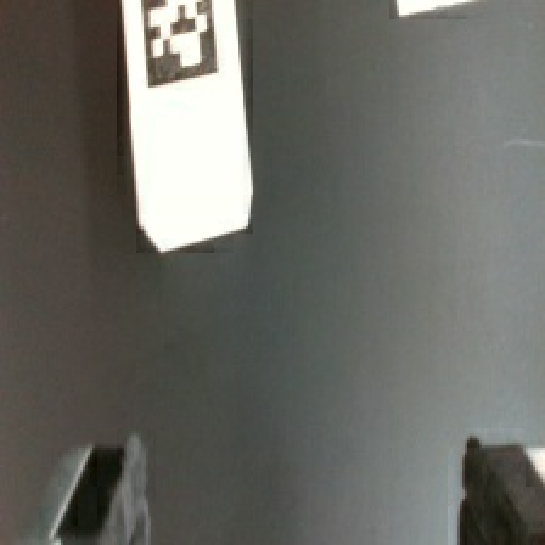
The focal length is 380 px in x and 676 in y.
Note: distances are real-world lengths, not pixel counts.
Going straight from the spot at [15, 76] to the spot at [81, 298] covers 0.049 m.
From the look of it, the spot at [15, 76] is 0.132 m from the camera.
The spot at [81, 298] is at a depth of 0.130 m.
